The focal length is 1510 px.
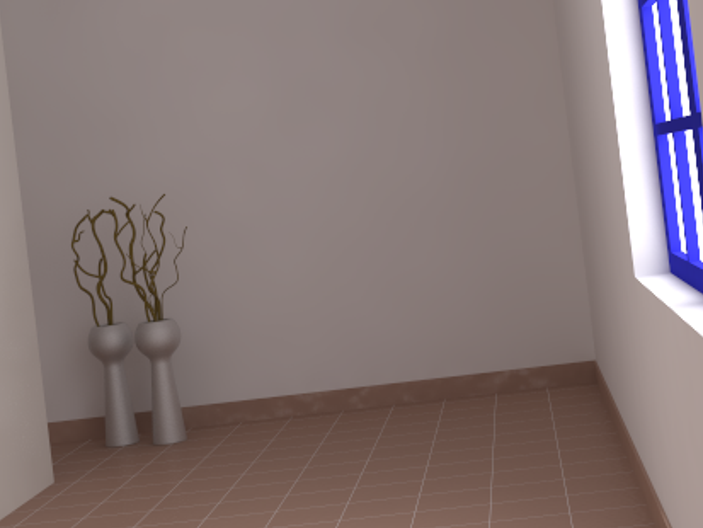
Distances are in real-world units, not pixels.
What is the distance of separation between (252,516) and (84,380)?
94.4 inches

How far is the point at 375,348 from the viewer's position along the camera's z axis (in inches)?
279

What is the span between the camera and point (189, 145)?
7099 millimetres

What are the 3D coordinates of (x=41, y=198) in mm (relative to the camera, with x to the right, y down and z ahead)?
(-1449, -312, 7189)

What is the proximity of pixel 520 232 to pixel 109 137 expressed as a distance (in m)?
1.97

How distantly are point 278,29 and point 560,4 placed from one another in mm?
1484

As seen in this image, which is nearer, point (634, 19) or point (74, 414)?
point (634, 19)

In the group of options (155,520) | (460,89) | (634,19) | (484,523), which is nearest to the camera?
(634,19)

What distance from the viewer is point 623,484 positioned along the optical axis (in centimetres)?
477

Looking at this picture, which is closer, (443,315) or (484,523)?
(484,523)

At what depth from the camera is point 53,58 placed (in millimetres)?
7141

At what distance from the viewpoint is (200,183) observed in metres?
7.11

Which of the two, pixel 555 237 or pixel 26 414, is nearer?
pixel 26 414

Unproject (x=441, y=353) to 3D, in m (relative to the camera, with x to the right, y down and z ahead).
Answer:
(0.42, 0.41, 7.04)

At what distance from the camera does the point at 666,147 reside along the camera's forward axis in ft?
12.7

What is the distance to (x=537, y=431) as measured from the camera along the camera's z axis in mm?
5893

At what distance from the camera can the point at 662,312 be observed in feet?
10.8

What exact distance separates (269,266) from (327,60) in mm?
998

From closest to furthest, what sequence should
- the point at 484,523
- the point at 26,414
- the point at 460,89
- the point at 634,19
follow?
the point at 634,19, the point at 484,523, the point at 26,414, the point at 460,89

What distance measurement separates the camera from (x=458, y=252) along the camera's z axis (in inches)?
276

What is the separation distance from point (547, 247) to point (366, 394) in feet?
3.54

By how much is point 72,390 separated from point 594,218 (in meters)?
2.87

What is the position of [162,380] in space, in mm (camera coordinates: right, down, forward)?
(-829, 509, 6783)
